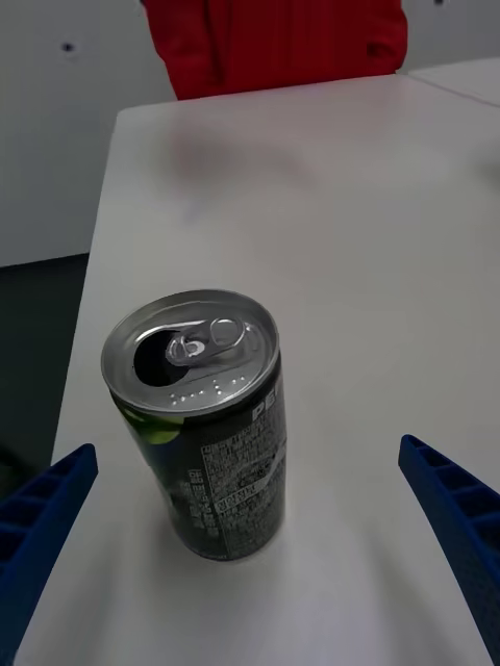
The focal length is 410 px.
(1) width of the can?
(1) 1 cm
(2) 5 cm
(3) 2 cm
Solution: (2)
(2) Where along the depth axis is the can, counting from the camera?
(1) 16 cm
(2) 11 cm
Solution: (2)
